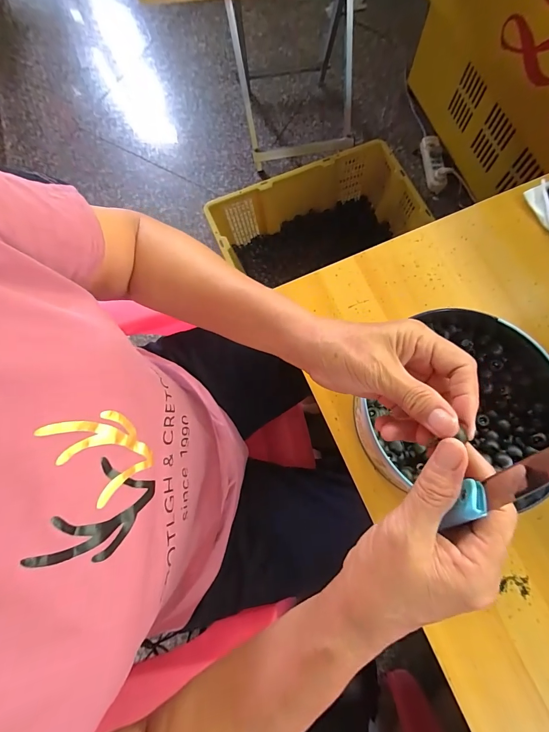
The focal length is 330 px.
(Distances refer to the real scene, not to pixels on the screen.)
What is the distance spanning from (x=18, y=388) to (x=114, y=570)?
0.114 m

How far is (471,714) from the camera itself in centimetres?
30.8

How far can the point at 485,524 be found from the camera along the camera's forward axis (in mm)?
184

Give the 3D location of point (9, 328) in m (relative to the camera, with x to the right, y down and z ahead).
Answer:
(-0.135, -0.021, 0.188)

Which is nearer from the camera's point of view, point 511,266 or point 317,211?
point 511,266

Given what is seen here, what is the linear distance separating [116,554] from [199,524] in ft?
0.378

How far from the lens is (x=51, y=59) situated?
1.181 metres

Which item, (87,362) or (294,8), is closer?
(87,362)

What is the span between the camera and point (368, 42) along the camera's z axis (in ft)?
3.507

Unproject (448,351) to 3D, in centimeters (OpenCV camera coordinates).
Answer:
(11.8, -1.2, 21.2)

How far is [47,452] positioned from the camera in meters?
0.196

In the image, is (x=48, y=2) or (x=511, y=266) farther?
(x=48, y=2)

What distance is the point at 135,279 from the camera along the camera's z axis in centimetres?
32.5

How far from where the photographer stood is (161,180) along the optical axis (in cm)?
107.4

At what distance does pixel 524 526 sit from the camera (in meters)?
0.329

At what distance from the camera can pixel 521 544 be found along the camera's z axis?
32.8 cm

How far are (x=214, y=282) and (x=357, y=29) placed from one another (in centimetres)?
137.6

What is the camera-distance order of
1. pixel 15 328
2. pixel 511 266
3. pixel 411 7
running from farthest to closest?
pixel 411 7 > pixel 511 266 > pixel 15 328

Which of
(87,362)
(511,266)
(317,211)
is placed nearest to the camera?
(87,362)

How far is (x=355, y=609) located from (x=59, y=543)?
0.165m

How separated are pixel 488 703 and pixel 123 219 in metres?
0.563

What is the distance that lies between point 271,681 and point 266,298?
262 millimetres

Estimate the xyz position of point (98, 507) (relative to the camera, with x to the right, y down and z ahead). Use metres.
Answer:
(-0.100, 0.080, 0.211)
